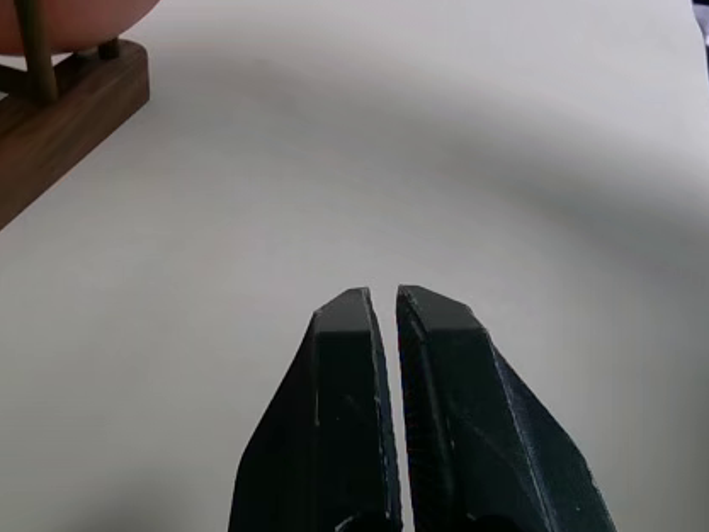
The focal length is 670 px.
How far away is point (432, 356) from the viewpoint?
0.077m

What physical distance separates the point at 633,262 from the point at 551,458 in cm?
17.7

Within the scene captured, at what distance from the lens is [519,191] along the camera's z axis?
0.248m

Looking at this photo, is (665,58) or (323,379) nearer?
(323,379)

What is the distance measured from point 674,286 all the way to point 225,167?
0.511 feet

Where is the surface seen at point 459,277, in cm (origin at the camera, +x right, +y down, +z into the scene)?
(3.2, 0.4, 20.9)

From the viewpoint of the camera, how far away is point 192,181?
0.226 meters

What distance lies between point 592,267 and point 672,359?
0.128 feet

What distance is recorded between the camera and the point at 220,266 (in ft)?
0.649

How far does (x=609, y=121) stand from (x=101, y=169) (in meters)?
0.214

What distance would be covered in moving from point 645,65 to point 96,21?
0.889 ft

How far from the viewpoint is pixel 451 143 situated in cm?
26.4

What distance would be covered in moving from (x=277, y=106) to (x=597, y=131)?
0.137 m

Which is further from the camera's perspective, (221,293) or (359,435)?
(221,293)

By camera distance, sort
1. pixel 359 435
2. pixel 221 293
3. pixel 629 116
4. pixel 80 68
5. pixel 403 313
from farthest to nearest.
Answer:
1. pixel 629 116
2. pixel 80 68
3. pixel 221 293
4. pixel 403 313
5. pixel 359 435

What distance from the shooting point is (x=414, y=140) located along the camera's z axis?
10.35 inches

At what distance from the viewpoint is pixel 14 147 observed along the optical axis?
198 mm

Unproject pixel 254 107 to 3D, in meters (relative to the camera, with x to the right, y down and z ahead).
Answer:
(-0.040, -0.063, 0.265)

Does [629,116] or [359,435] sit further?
[629,116]

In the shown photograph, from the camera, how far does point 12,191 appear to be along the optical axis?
0.647ft

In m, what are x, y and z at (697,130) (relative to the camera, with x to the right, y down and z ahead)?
(0.154, -0.061, 0.304)

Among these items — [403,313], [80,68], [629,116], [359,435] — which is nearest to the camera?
[359,435]

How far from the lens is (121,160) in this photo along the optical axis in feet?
0.754
